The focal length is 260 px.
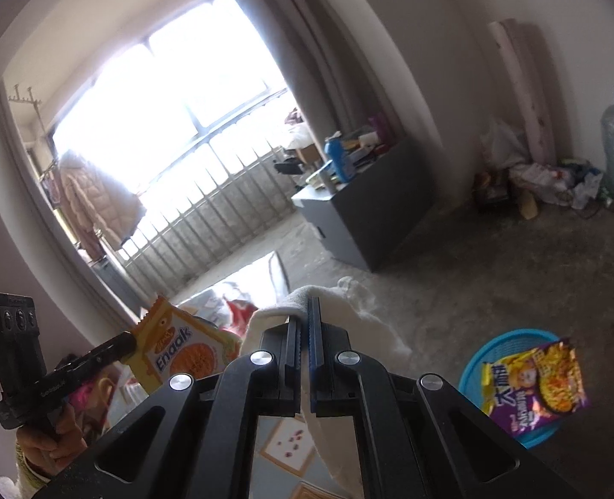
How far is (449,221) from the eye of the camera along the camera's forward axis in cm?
110.9

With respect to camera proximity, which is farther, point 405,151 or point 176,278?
point 176,278

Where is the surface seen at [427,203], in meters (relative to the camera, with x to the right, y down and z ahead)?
(0.626, -0.239, 1.258)

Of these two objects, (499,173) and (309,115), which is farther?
(309,115)

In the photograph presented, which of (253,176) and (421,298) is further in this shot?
(253,176)

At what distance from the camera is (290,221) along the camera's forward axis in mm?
2282

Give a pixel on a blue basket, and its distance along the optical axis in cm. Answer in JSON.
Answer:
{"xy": [510, 342], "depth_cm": 40.0}

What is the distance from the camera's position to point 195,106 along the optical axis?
204.1 cm

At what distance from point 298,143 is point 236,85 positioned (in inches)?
46.93

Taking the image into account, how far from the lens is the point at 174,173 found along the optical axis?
2.127m

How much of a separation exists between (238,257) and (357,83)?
170.2 cm

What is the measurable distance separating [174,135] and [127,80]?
2.820 ft

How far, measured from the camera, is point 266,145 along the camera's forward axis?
87.81 inches

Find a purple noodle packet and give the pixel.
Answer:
(536,385)

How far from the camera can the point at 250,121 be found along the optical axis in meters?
2.117

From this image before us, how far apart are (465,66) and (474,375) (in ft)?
4.462

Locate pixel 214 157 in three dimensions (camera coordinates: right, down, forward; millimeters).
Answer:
(-839, -822, 2170)

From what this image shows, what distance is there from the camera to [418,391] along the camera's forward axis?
0.063 m

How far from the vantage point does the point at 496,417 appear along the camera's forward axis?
28.7cm
